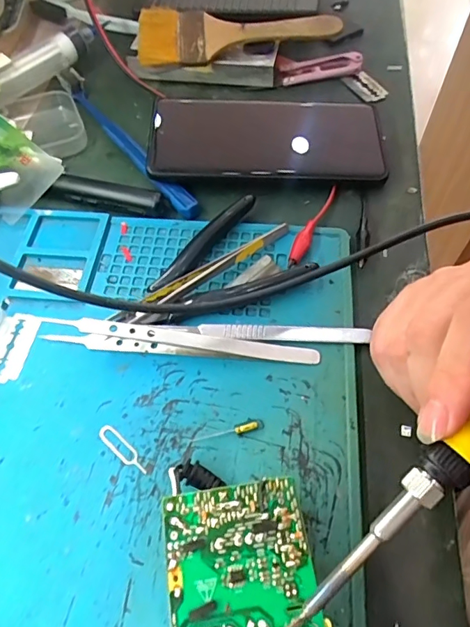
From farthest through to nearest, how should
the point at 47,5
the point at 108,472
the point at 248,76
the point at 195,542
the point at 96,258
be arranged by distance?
the point at 47,5 > the point at 248,76 > the point at 96,258 > the point at 108,472 > the point at 195,542

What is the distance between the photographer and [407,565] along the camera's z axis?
0.211 m

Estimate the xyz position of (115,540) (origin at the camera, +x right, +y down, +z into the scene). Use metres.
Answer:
(-0.055, 0.104, 0.219)

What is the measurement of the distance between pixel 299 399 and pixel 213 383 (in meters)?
0.047

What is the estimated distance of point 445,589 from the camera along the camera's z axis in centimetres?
20.8

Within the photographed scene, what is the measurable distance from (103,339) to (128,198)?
10.3cm

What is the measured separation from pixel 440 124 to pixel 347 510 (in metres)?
1.216

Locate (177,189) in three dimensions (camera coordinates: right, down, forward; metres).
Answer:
(-0.039, -0.085, 0.319)

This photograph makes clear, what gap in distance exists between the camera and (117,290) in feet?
0.949

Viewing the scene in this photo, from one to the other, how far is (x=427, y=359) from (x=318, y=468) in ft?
0.279

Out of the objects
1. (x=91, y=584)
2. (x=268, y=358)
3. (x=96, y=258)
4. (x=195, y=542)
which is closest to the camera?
(x=195, y=542)

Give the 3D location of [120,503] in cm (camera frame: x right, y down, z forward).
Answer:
(-5.5, 9.1, 22.7)

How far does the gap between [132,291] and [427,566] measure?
0.683ft

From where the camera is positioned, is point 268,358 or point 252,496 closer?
point 252,496

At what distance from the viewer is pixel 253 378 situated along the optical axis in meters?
0.257

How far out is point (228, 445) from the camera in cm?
23.9

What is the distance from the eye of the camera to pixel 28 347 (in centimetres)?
26.7

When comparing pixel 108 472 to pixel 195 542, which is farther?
pixel 108 472

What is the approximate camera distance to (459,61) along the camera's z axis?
1.028 metres

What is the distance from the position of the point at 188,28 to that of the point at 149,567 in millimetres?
385

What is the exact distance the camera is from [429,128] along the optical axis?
121.0 centimetres

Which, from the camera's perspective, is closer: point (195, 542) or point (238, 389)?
point (195, 542)

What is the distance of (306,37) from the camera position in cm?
37.2
